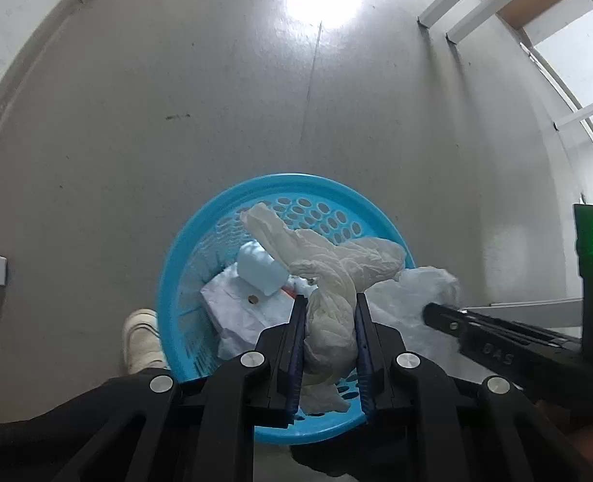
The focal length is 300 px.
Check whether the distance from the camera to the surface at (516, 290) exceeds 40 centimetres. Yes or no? yes
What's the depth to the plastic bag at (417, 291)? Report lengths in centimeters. 21.9
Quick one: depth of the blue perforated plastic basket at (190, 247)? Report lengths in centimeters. 25.8
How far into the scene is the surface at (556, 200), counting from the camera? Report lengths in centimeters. 99.3
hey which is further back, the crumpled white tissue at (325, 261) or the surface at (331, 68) surface at (331, 68)
